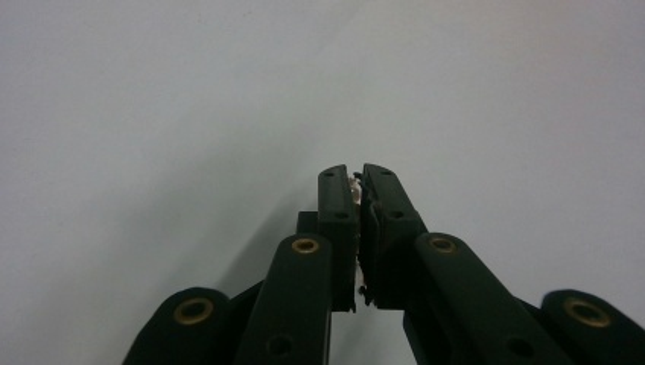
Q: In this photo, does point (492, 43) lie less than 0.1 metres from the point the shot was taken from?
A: no
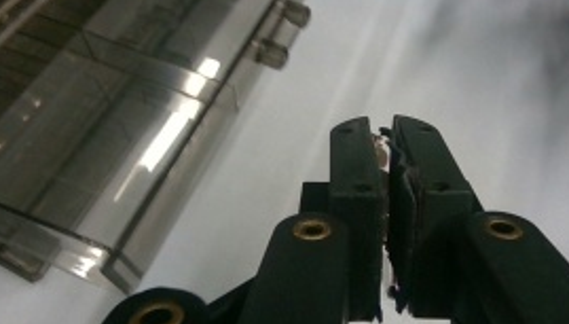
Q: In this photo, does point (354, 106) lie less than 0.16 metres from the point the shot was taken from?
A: no
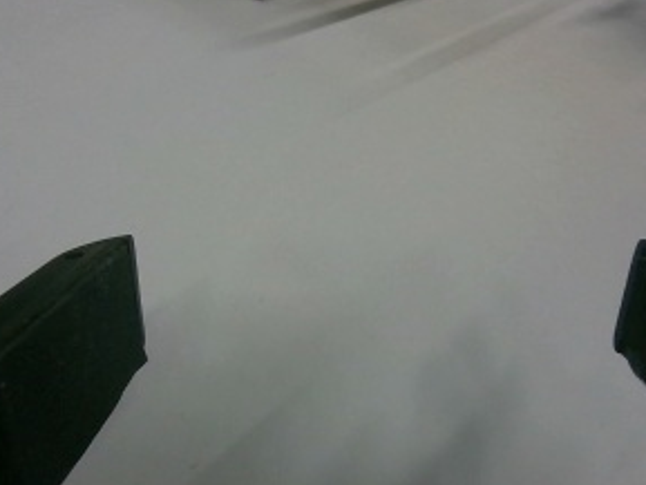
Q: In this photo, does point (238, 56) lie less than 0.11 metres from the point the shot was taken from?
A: no
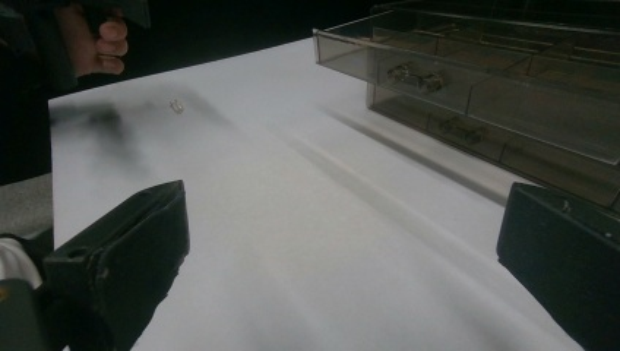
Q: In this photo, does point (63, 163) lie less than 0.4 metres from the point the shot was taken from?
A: yes
